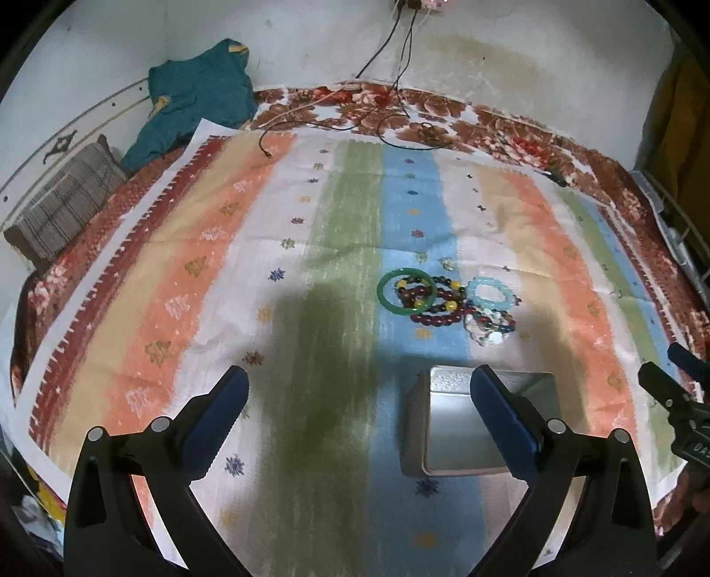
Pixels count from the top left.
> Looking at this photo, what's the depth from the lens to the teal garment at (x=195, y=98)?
54.7 centimetres
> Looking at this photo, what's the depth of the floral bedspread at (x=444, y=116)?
73.2 centimetres
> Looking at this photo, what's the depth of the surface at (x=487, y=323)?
32.4 centimetres
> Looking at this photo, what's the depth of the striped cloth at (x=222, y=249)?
36.2 centimetres
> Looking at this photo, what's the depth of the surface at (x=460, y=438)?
23.8 centimetres
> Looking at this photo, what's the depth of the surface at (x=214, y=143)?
57.1 centimetres
